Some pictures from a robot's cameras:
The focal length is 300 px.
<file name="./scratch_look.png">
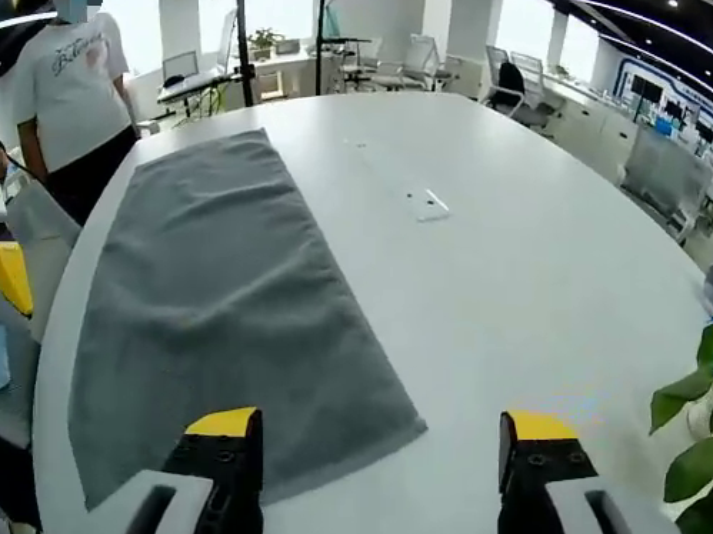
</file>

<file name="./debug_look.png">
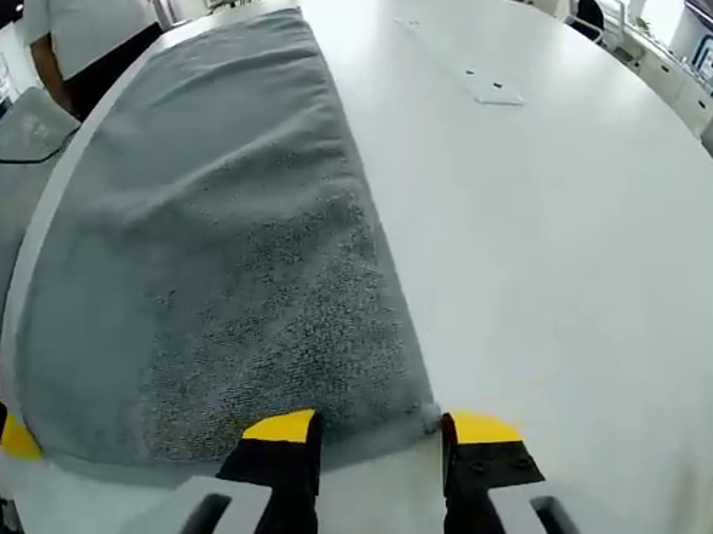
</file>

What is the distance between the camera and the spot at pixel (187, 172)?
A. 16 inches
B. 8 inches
B
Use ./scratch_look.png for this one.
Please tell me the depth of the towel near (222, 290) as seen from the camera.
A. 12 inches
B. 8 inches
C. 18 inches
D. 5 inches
A
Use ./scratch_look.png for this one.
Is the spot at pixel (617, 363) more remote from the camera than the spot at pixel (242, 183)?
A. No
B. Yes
A
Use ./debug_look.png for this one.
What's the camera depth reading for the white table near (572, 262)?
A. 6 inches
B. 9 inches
A
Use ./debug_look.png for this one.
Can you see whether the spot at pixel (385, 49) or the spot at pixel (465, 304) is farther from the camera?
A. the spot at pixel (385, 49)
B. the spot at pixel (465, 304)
A
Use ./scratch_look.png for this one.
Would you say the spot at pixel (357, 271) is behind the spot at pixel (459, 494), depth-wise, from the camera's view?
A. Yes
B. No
A
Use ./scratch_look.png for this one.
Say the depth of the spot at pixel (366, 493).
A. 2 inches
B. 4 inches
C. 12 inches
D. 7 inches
D
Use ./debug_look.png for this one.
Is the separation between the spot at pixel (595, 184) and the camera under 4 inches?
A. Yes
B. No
B
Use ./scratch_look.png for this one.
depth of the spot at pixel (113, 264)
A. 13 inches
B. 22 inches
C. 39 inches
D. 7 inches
A
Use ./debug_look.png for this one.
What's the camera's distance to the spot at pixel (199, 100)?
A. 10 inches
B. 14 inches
A
